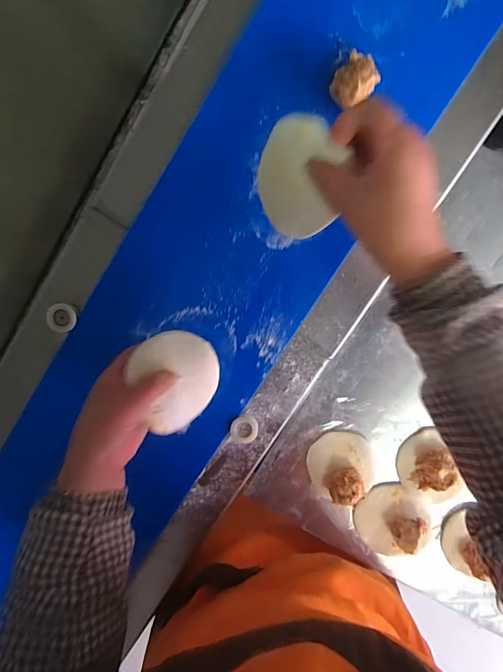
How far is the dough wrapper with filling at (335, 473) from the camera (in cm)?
47.0
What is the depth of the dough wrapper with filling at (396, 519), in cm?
47.9
